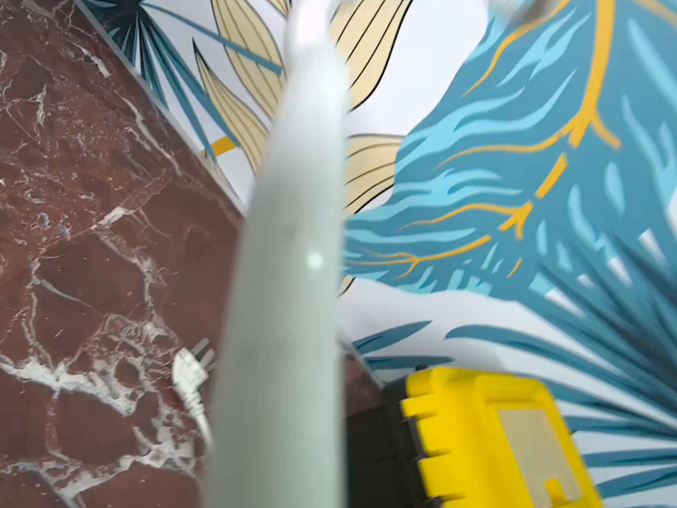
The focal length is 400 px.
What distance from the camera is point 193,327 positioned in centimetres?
39.2

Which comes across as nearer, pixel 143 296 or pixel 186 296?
pixel 143 296

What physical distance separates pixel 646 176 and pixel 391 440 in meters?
0.310

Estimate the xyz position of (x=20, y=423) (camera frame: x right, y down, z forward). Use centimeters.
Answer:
(-22.9, 11.5, 24.8)

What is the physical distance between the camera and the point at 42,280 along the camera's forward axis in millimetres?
300

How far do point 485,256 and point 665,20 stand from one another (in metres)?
0.225

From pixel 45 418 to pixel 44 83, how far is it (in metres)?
0.337

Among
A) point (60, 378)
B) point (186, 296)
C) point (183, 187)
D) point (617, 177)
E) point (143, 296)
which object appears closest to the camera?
point (60, 378)

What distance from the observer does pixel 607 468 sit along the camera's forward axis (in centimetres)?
54.6

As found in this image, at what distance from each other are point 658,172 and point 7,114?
60.2 cm

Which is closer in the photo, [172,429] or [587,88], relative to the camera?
[172,429]

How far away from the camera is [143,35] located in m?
0.505

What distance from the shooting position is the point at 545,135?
431 mm

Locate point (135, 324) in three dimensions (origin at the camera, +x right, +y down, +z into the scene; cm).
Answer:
(-19.0, 6.2, 34.6)

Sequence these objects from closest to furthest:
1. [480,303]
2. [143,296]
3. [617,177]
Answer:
[143,296]
[617,177]
[480,303]

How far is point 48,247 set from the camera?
12.44 inches

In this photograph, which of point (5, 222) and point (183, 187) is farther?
point (183, 187)

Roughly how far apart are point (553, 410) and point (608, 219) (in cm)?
17.5

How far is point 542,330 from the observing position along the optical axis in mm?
507

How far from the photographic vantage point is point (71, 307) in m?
0.309

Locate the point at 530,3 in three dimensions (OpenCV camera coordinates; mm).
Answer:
(157, -201, 393)

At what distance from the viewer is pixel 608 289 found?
46.9 centimetres

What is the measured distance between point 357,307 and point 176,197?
27.7 cm
